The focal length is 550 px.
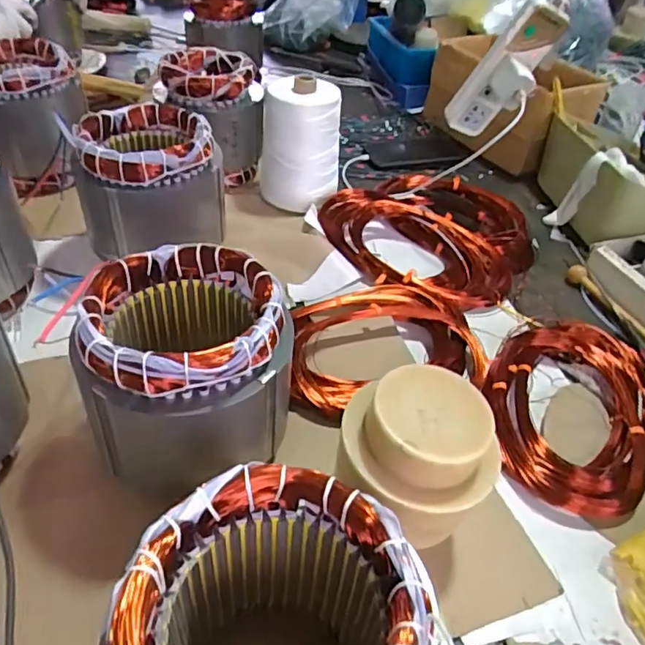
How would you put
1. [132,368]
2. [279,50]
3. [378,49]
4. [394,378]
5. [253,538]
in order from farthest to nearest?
[279,50]
[378,49]
[394,378]
[132,368]
[253,538]

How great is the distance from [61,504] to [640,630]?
0.444 m

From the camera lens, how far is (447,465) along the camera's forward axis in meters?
0.347

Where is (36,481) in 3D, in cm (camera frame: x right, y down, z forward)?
(-23.0, 12.8, 44.2)

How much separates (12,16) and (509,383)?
3.281 ft

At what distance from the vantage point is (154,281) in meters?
0.437

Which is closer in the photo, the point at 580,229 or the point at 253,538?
the point at 253,538

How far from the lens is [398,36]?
120.5cm

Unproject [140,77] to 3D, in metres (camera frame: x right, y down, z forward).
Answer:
(-0.366, -0.493, 1.095)

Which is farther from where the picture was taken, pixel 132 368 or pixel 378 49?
pixel 378 49

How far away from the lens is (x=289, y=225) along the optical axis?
0.761m

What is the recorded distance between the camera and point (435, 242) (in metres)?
0.762

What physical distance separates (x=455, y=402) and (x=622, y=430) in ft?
0.814

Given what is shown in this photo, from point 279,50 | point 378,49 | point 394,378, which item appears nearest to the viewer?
point 394,378

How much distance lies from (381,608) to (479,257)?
1.800ft

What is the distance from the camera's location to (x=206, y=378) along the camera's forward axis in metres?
0.349

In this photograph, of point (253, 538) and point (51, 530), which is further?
point (51, 530)

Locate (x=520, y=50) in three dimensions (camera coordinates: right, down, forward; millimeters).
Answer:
(245, -337, 673)

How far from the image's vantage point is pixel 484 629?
1.285ft

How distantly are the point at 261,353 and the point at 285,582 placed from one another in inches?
5.76

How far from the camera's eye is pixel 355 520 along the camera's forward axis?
0.935 feet

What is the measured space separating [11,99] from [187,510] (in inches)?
25.98

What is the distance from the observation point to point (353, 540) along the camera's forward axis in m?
0.288
